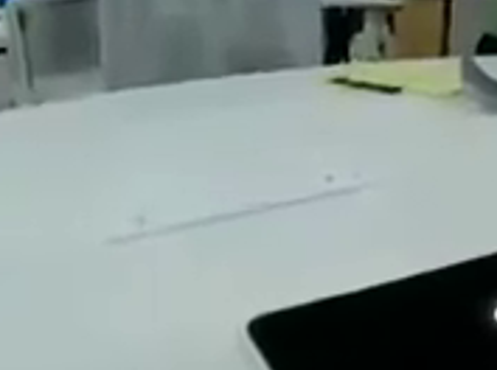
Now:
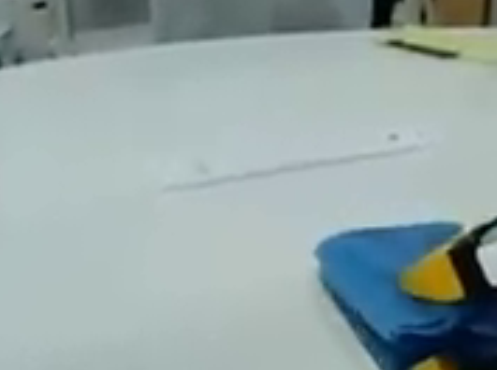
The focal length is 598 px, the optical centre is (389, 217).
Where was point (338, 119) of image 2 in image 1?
[285, 160]
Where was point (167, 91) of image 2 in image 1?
[120, 138]
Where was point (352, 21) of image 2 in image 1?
[302, 59]
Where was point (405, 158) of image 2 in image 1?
[349, 196]
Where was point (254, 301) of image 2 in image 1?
[198, 344]
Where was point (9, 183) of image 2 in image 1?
out of view
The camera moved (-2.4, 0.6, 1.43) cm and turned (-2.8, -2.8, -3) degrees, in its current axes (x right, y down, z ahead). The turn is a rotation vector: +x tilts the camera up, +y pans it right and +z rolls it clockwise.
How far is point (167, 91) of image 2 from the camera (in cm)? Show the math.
Match in image 1: (120, 138)
Lens distortion: too large to triangulate
Depth by eye ≈ 72.4 cm
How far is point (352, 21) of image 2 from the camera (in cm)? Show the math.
Match in image 1: (302, 59)
Lens distortion: too large to triangulate
Depth by eye ≈ 118.8 cm
